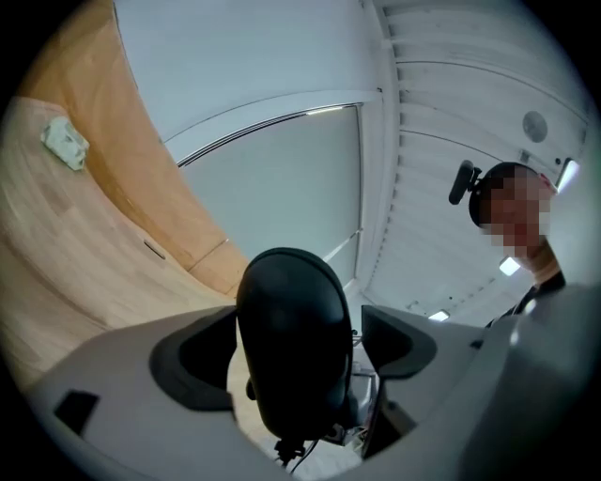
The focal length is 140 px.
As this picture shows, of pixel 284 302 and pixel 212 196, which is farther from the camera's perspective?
pixel 212 196

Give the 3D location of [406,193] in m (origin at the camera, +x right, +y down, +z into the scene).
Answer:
(1.401, -0.593, 1.597)

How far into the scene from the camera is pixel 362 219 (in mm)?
2185

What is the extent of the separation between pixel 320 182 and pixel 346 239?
1.235 m

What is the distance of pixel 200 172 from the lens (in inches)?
24.28

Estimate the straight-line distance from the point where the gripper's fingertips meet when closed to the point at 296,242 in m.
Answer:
1.380

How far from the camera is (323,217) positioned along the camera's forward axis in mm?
1558

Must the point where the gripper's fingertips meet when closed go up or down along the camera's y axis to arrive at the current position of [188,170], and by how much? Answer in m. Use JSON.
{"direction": "up", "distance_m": 0.394}

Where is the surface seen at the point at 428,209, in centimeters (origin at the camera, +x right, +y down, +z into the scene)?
(164.1, -36.6, 144.5)

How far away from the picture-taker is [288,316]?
0.296ft

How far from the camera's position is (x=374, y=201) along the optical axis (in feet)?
5.983

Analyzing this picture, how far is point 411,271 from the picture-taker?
88.65 inches

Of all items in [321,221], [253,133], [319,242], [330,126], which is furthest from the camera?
[319,242]

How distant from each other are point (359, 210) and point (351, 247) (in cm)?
76.2

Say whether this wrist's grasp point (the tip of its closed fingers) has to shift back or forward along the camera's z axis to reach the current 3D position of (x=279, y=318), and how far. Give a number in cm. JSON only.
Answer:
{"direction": "back", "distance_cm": 1.9}

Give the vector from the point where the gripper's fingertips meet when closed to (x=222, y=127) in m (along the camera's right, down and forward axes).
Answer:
(-0.341, -0.518, 0.352)

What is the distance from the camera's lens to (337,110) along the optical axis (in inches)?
37.32

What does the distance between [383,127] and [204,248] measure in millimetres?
1830

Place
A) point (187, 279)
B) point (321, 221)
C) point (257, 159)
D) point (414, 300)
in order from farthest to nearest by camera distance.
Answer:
1. point (414, 300)
2. point (321, 221)
3. point (257, 159)
4. point (187, 279)

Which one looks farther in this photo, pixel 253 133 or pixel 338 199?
pixel 338 199

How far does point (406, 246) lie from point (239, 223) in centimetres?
251.5

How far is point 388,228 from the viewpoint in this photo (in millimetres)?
2240

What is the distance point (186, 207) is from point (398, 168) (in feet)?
6.912

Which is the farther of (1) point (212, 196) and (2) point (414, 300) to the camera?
(2) point (414, 300)

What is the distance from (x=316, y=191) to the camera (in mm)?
1284

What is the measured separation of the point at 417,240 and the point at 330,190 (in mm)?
1653

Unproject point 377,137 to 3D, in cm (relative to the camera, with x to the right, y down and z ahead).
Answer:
(80.4, -104.7, 119.7)
